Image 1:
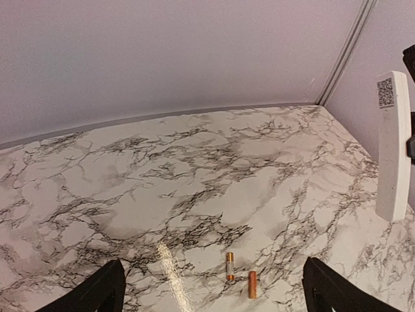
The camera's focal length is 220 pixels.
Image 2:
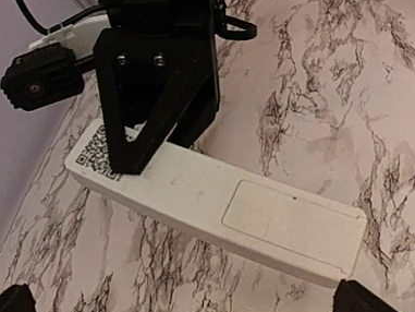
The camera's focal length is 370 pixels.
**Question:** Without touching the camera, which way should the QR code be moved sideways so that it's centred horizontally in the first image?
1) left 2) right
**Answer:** 1

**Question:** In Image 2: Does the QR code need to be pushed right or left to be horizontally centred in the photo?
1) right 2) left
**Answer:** 1

